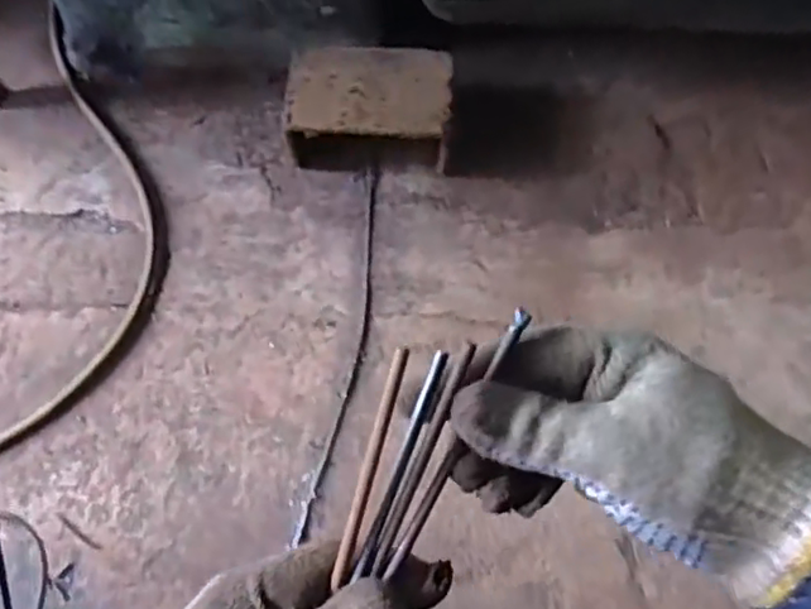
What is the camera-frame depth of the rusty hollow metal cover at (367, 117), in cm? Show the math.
Edge pixels: (283, 111), (451, 111)
Physical size across the view ≈ 32.7 cm
Apparent size = 451 - 283 = 168 px
Focal length ≈ 760 px
Depth = focal length × physical size / apparent size = 760 × 32.7 / 168 = 147.9 cm
